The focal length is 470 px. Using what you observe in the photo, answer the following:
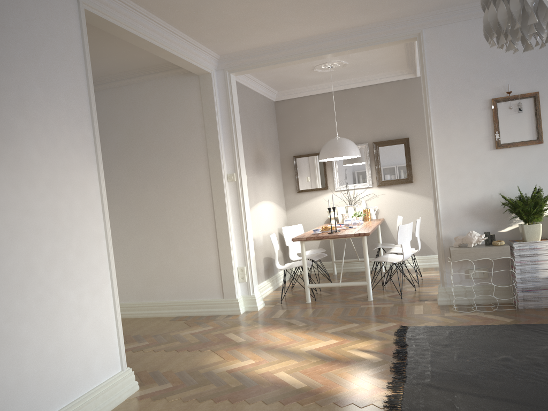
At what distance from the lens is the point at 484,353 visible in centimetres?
325

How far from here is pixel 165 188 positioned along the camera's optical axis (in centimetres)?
534

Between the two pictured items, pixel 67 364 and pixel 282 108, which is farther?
pixel 282 108

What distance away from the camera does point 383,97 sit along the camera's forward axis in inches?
266

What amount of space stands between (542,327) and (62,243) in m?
3.49

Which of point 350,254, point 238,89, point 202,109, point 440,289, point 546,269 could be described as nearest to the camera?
point 546,269

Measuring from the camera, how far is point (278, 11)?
403 centimetres

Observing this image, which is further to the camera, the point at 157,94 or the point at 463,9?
the point at 157,94

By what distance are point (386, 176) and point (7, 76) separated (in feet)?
17.2

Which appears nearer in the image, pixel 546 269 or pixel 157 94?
pixel 546 269

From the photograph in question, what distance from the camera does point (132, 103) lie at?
5.40 meters

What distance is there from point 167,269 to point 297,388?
9.15 feet

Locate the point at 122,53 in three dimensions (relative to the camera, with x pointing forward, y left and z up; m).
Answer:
(4.66, 1.49, 1.57)

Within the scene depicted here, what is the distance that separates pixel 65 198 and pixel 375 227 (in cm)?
367

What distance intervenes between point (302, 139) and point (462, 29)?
3.07m

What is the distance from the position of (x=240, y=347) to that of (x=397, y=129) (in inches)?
162

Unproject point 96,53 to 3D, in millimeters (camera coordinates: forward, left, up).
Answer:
(4578, 1712, 1541)

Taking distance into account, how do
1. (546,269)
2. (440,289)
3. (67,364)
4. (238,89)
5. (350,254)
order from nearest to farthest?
(67,364)
(546,269)
(440,289)
(238,89)
(350,254)

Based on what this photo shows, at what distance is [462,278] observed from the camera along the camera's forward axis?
4586mm

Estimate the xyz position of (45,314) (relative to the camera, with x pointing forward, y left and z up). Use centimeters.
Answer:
(261, 126, -56)

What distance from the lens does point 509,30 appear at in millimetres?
1922

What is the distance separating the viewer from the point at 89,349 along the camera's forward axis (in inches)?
115

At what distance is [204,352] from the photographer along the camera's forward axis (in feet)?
13.0
